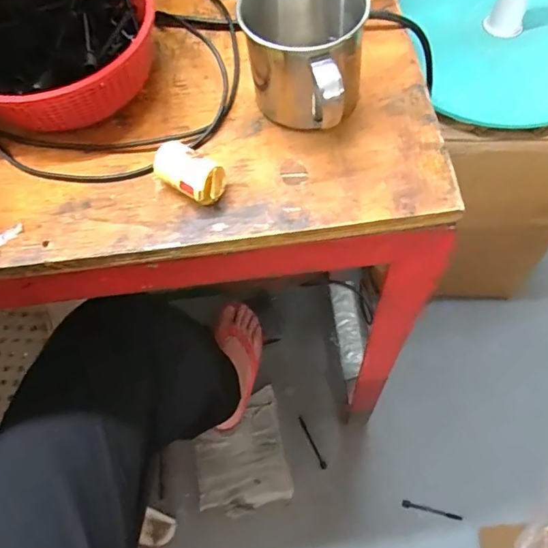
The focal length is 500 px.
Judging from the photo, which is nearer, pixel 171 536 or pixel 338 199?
pixel 338 199

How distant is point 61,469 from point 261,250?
234 millimetres

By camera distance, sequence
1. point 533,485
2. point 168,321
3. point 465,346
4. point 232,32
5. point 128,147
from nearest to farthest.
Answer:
1. point 128,147
2. point 232,32
3. point 168,321
4. point 533,485
5. point 465,346

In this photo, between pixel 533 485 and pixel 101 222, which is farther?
pixel 533 485

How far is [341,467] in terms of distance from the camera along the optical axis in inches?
36.38

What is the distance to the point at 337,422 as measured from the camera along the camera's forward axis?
938 millimetres

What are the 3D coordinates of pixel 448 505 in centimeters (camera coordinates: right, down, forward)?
(31.8, 42.0, 90.5)

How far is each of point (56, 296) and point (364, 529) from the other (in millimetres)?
740

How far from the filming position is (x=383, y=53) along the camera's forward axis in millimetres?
346

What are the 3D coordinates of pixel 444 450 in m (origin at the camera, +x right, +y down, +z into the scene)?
(0.332, 0.342, 0.966)

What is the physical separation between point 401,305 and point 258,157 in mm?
185

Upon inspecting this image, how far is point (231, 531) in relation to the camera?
90.3cm

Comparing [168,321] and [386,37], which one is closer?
[386,37]

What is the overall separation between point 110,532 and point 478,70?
737 mm

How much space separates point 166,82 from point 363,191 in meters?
0.163

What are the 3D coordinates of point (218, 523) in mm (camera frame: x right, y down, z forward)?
(-97, 443, 911)

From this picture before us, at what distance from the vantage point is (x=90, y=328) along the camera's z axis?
0.558 meters

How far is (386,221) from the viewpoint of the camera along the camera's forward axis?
0.289m

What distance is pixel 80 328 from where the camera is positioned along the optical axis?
547mm

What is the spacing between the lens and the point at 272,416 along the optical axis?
3.070 ft

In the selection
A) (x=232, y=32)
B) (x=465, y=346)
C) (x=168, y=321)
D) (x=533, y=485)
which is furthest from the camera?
(x=465, y=346)

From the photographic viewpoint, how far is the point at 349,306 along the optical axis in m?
0.889

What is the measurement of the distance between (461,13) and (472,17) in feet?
0.053
